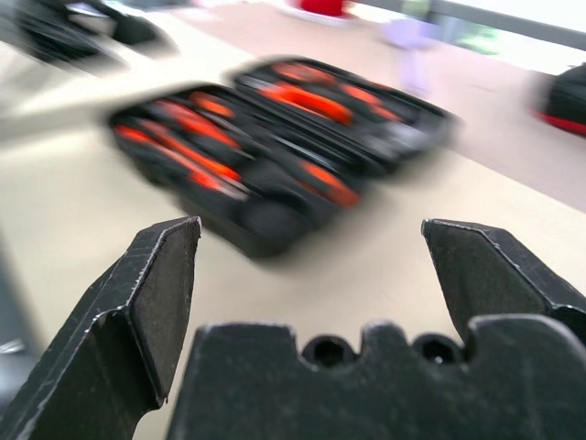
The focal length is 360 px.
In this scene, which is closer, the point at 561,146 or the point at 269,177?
the point at 269,177

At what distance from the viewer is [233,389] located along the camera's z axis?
0.044 meters

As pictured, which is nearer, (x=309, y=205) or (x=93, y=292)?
(x=93, y=292)

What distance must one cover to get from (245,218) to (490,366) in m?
0.214

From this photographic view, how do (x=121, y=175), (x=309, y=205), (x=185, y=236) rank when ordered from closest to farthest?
(x=185, y=236) < (x=309, y=205) < (x=121, y=175)

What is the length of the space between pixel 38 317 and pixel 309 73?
37.5cm

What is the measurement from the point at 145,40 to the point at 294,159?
17.5cm

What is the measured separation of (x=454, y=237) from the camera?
86 mm

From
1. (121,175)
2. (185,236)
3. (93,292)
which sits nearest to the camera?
(93,292)

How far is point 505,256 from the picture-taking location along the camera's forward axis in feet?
0.223

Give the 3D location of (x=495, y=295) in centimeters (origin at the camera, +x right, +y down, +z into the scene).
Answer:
(4.0, 1.5, 7.0)

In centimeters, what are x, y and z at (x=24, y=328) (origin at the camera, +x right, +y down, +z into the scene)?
(-14.6, 6.1, 19.7)

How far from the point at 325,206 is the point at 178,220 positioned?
17.1cm

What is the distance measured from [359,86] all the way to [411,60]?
0.770 ft

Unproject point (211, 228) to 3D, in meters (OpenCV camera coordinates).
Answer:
(-0.056, 0.008, 0.264)

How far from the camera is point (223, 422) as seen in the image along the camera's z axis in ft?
0.135

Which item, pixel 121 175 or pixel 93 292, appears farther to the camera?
pixel 121 175

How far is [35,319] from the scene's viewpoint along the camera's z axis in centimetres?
20.0

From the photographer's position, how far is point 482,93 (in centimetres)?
49.5

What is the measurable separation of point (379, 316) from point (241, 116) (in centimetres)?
24.2

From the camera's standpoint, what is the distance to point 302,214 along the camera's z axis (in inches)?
10.09

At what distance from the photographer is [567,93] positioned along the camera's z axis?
0.403 meters

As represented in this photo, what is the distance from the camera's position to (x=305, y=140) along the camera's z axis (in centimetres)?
33.2
